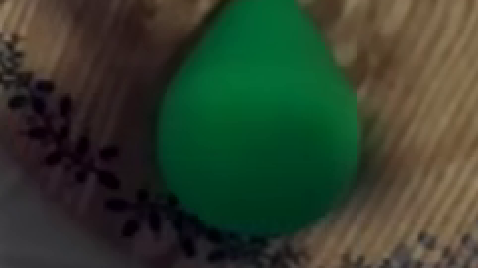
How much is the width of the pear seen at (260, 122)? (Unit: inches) 2.5 inches
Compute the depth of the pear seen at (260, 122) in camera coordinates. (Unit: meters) 0.222 meters
